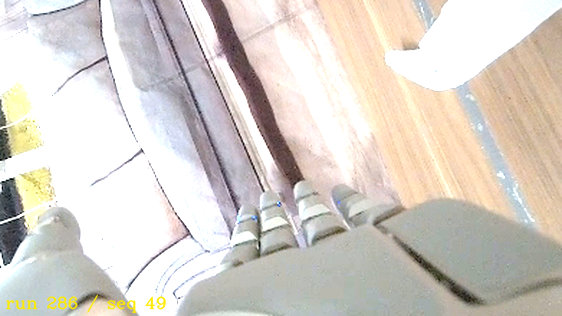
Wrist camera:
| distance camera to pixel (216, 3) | 24 inches |
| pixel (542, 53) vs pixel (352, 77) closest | pixel (542, 53) |
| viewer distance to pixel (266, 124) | 22 inches |
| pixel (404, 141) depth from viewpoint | 17 inches |
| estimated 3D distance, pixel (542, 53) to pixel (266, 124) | 15 inches |
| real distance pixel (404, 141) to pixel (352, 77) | 6 inches |
